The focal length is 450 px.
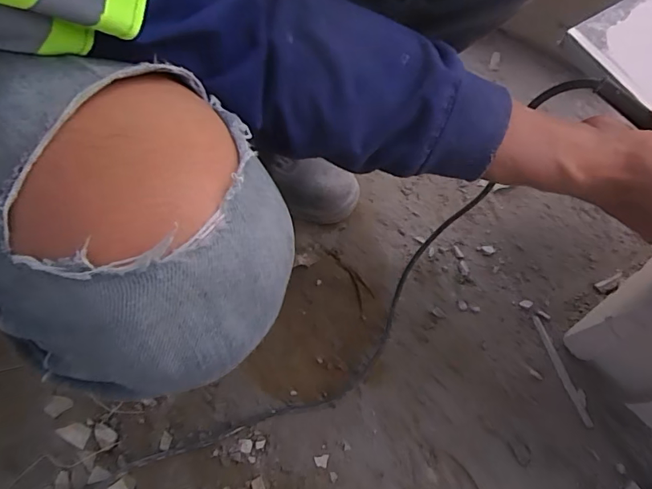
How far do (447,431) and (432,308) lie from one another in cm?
15.4

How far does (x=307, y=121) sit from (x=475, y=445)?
1.459 ft

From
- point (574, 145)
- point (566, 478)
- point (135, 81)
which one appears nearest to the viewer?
point (135, 81)

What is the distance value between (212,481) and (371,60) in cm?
46.8

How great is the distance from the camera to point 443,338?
57.5 centimetres

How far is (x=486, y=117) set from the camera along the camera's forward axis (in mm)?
274

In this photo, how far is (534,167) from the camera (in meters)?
0.28

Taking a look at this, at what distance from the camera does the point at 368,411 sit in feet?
1.77

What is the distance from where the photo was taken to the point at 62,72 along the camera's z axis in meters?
0.18

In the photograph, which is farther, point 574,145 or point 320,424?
point 320,424

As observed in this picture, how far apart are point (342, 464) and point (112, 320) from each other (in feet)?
1.41

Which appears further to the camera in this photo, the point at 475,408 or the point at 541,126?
the point at 475,408

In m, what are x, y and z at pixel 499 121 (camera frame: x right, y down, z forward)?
(0.107, -0.075, 0.276)

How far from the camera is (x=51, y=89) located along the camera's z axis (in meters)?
0.18

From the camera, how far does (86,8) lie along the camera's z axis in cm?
17.1

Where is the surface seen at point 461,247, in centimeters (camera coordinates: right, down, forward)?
(19.2, 0.6, 62.3)

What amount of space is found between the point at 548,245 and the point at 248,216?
57.3 centimetres

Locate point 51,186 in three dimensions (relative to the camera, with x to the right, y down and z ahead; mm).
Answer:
(-99, -21, 165)

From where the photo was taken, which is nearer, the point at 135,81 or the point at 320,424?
the point at 135,81

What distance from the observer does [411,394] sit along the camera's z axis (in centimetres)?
55.0

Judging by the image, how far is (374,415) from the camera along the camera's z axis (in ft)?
1.77

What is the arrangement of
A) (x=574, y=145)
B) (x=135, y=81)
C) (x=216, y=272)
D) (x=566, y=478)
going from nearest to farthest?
(x=216, y=272) < (x=135, y=81) < (x=574, y=145) < (x=566, y=478)

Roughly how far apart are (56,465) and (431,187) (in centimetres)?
60.2
